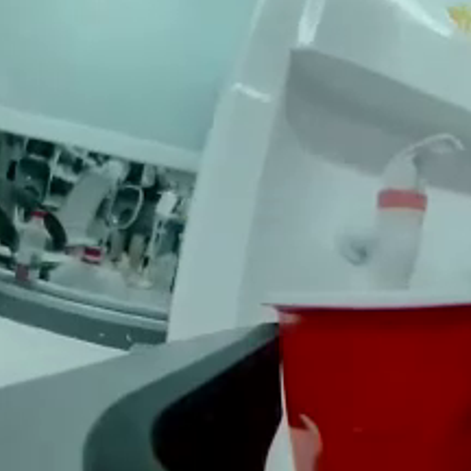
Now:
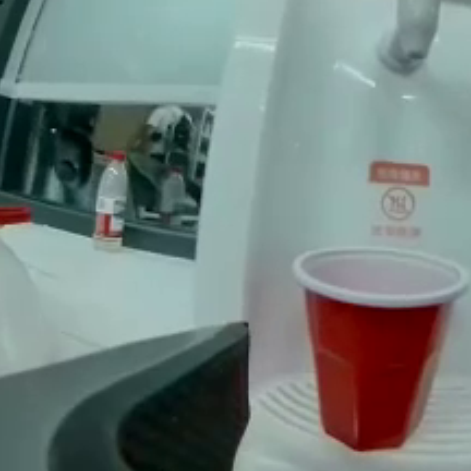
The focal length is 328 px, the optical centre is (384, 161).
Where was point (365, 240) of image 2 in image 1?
hidden
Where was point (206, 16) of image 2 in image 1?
[101, 42]
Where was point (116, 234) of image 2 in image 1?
out of view
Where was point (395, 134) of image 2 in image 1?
hidden
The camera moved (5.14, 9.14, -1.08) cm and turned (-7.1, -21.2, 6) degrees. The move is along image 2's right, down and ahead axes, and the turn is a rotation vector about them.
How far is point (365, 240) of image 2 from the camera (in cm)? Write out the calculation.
In image 1: hidden, so can't triangulate
Estimated depth ≈ 18.0 cm
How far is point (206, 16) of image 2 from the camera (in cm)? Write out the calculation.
In image 1: (101, 42)
Lens distortion: too large to triangulate
Estimated depth ≈ 82.6 cm
